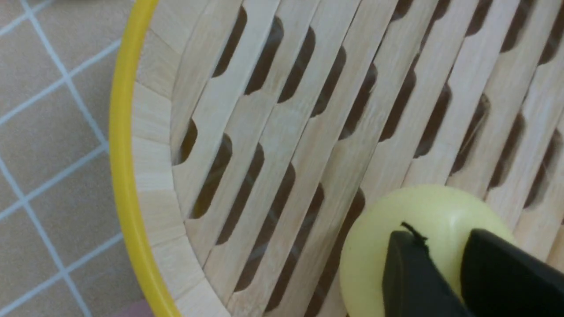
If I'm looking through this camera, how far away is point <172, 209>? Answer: Roughly 14.5 cm from the viewpoint.
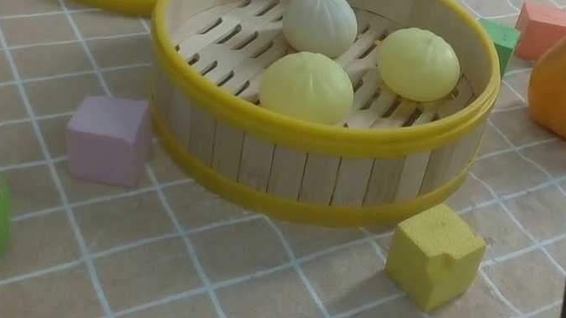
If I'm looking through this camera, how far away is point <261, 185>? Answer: Roughly 41.6 cm from the viewpoint.
